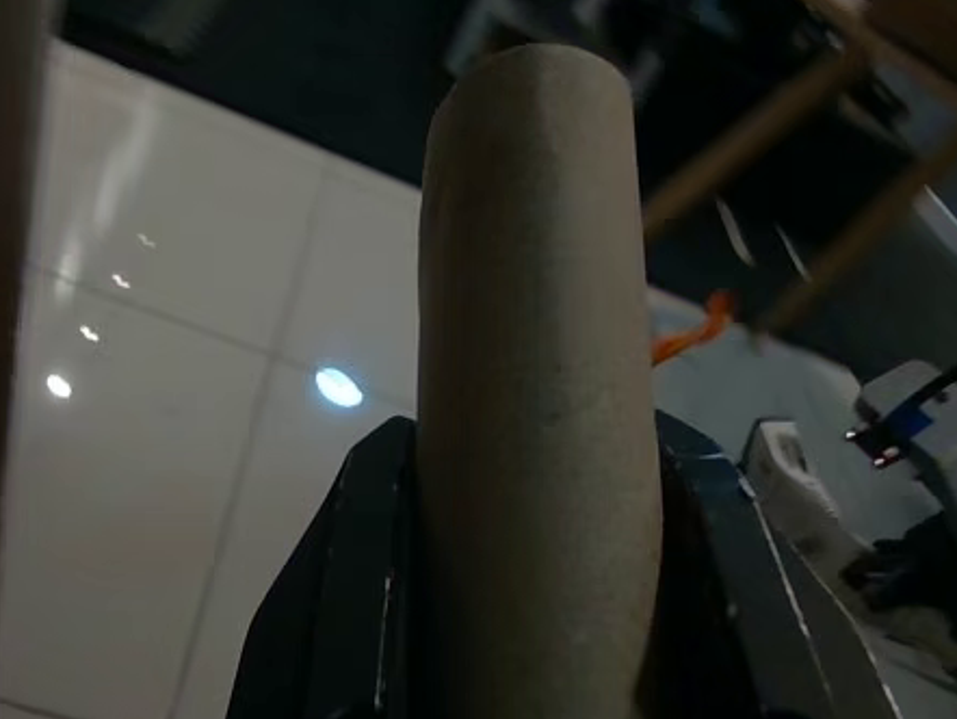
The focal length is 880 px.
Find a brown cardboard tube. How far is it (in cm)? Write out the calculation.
Pixel: (535, 410)
Edges: (418, 443), (654, 443)
Size in pixels = 654 - 418 = 236 px
True size ~ 2.2 cm
Distance = focal length * true size / size in pixels = 880 * 2.2 / 236 = 8.2 cm
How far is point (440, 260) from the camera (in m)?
0.091
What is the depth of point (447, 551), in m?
0.077
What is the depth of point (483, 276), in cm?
8.6
